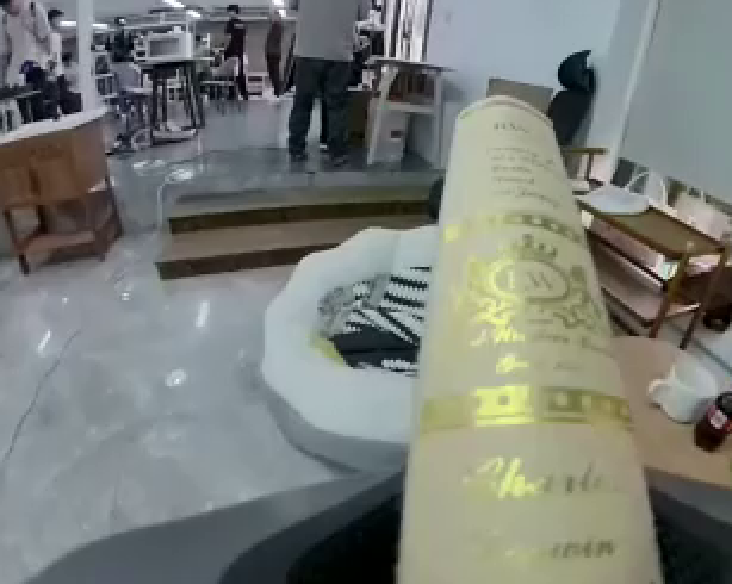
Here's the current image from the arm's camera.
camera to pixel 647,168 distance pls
about 119.7 centimetres

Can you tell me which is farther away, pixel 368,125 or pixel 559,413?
pixel 368,125

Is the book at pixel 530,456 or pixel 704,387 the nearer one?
the book at pixel 530,456

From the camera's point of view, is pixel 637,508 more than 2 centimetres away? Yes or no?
yes

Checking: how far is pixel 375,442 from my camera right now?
about 83.5 centimetres

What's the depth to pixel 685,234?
about 74.6 centimetres

